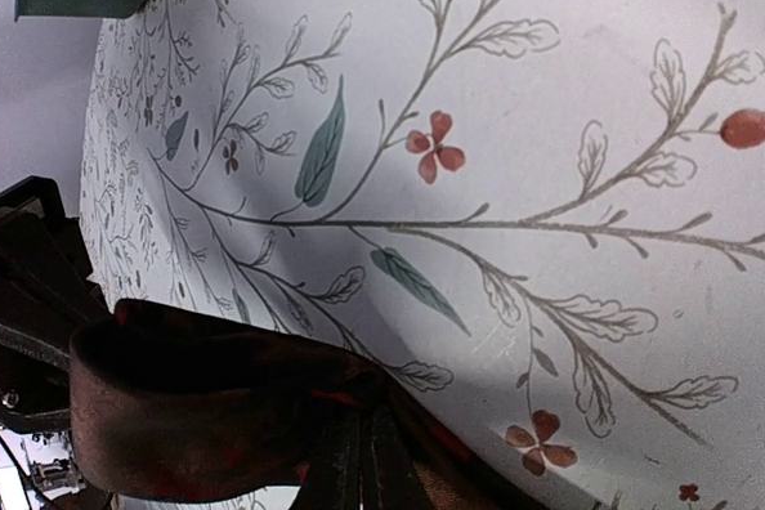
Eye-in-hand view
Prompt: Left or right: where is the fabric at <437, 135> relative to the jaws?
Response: right

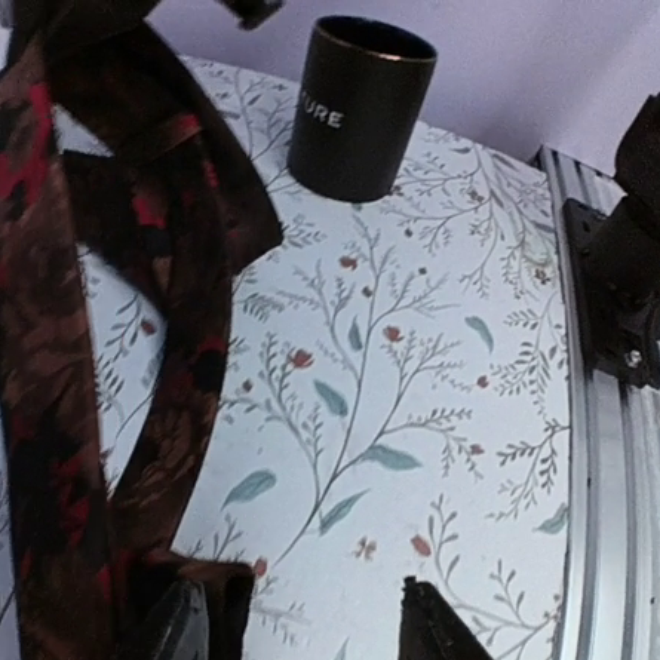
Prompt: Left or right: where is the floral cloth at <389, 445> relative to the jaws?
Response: right

